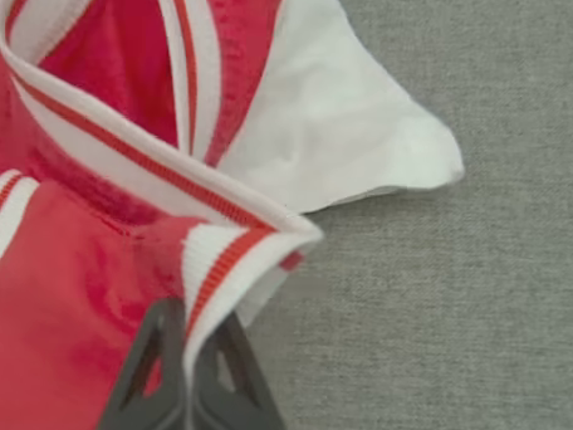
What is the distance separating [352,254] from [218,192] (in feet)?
0.22

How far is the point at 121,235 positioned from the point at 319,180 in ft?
0.22

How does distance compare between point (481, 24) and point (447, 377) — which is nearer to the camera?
point (447, 377)

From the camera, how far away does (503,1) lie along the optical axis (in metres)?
0.23

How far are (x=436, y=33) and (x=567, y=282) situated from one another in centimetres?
9.5

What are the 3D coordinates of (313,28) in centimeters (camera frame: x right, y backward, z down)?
(0.8, -20.2, -5.8)

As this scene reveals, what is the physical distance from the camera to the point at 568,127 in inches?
8.04

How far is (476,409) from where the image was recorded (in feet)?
0.53

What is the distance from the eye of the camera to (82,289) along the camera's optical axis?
0.450 feet

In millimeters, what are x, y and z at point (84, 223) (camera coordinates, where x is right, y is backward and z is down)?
(-48, -143, 2)

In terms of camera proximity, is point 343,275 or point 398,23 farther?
point 398,23

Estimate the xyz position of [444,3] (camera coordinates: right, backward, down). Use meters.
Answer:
(0.053, -0.234, -0.073)

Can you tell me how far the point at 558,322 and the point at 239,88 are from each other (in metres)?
0.10

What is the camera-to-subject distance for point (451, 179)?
0.601 feet

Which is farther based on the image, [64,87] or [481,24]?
[481,24]

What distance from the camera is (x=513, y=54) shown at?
8.64 inches

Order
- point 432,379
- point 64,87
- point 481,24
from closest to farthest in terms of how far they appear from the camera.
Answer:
1. point 64,87
2. point 432,379
3. point 481,24

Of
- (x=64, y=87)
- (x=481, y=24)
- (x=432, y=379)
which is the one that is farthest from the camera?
(x=481, y=24)

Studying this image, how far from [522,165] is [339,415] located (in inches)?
3.61

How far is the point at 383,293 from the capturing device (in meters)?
0.18

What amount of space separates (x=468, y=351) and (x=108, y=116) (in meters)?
0.11

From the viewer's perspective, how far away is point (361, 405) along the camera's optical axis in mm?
163

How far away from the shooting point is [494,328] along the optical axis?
17.2cm
